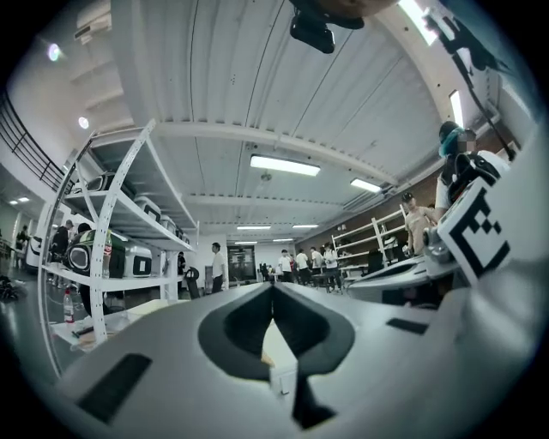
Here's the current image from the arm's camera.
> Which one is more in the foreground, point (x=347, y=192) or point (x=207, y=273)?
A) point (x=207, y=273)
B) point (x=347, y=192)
B)
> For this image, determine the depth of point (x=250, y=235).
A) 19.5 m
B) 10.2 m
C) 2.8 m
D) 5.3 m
D)
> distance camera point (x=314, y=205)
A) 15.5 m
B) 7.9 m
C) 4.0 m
C)
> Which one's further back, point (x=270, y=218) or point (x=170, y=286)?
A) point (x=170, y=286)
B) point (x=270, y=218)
B)
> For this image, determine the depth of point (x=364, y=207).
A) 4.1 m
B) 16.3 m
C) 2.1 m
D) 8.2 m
A)
